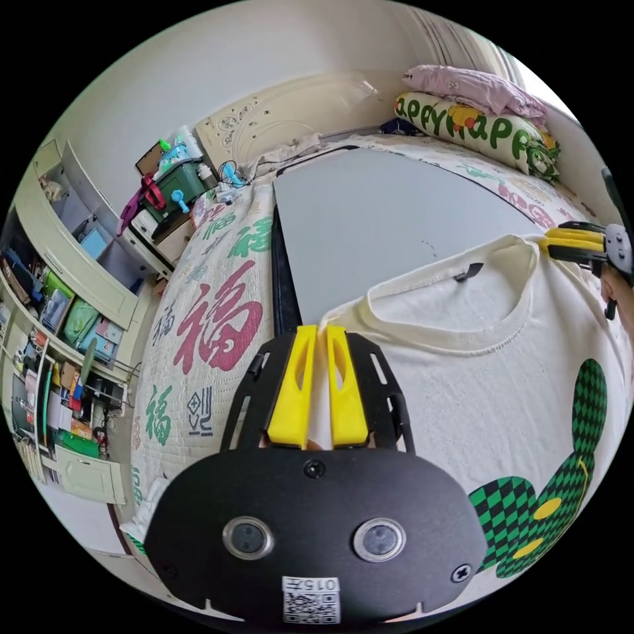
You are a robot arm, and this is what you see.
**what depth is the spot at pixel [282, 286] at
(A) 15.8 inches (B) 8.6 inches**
A

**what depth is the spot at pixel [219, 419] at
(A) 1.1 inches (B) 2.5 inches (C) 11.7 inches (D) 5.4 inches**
C

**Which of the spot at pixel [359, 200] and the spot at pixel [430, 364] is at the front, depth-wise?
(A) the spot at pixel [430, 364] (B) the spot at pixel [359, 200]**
A

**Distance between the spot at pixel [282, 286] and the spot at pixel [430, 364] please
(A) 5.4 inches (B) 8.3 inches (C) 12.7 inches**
C

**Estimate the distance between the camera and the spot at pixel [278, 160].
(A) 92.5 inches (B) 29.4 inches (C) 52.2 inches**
C

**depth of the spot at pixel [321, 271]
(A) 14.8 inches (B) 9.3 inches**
A

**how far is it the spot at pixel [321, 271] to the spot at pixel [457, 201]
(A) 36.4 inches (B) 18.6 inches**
B

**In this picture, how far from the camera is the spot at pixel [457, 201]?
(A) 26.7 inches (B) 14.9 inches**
B

